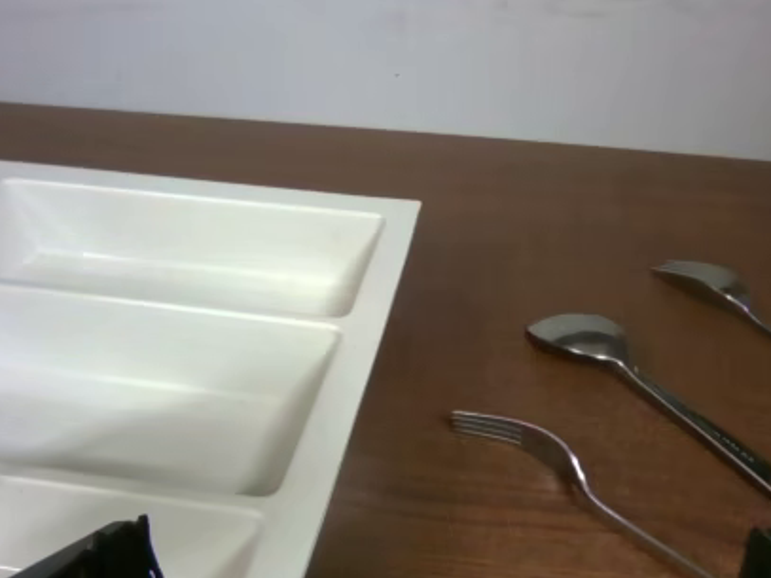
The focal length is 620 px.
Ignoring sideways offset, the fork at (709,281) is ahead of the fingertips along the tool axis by 0.306 m.
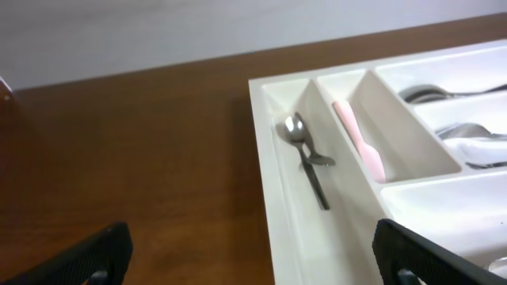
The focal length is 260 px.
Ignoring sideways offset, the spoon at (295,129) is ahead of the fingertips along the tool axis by 0.241 m.
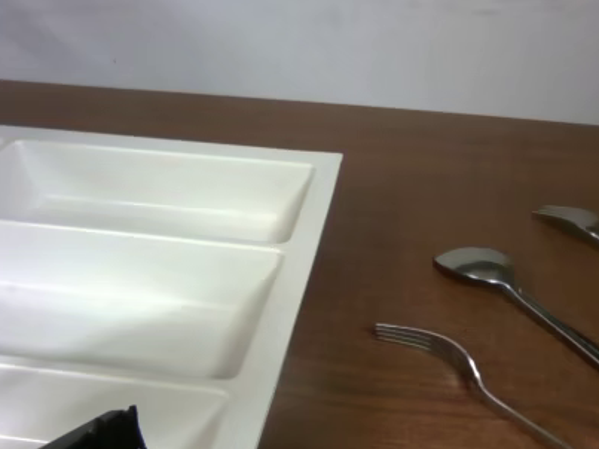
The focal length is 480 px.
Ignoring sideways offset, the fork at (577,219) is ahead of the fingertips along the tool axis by 0.310 m.
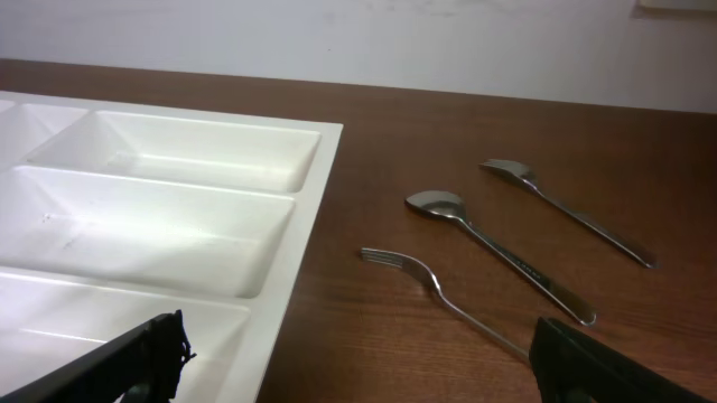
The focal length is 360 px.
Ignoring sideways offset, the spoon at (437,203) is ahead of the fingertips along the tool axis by 0.250 m.
